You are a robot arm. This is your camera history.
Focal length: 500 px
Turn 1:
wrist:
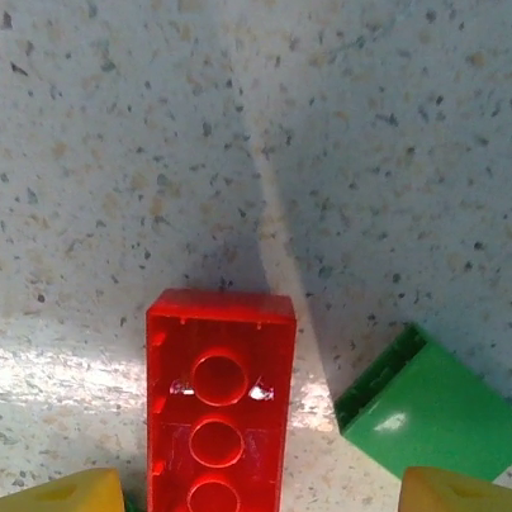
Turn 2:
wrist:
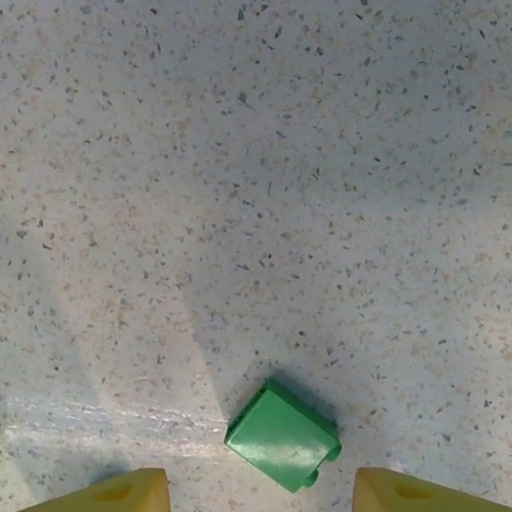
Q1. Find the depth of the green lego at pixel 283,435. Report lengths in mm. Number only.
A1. 208

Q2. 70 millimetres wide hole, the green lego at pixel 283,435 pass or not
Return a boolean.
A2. True

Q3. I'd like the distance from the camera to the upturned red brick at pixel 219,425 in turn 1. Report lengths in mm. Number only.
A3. 114

